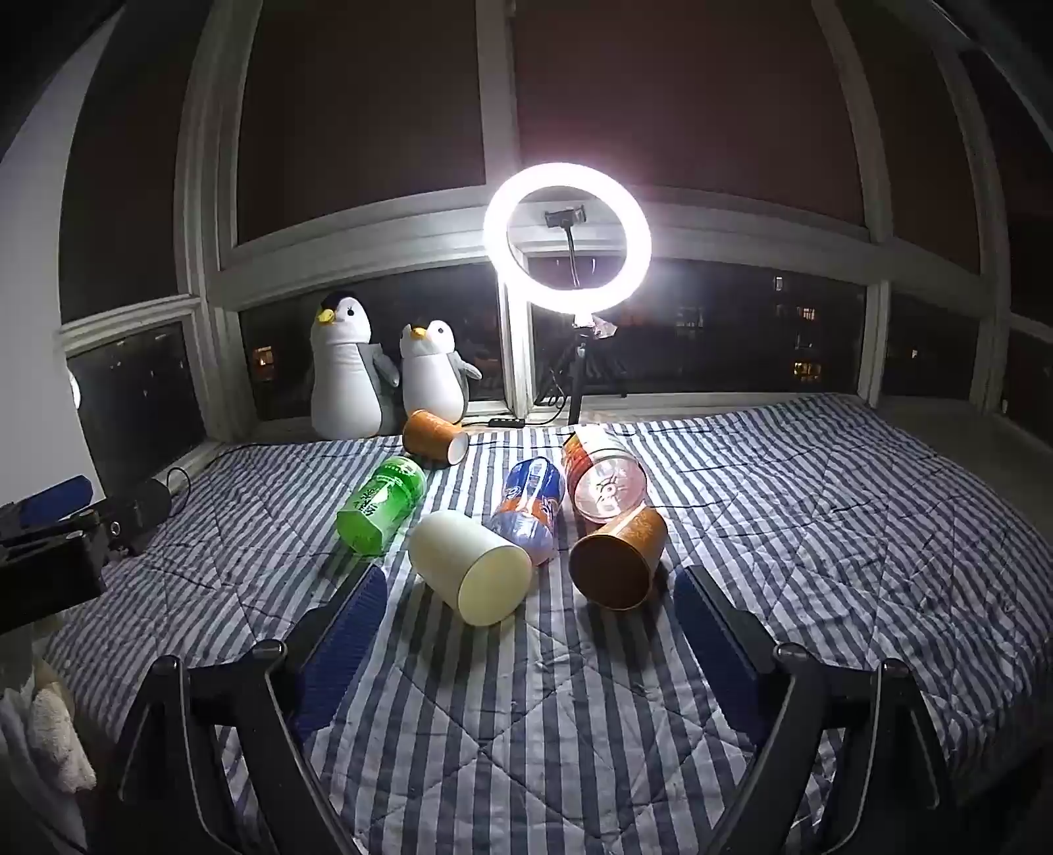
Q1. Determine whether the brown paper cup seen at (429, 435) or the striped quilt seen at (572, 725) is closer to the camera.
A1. striped quilt

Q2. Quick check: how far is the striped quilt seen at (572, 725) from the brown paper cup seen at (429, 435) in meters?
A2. 0.451

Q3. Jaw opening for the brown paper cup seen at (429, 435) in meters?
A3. 0.059

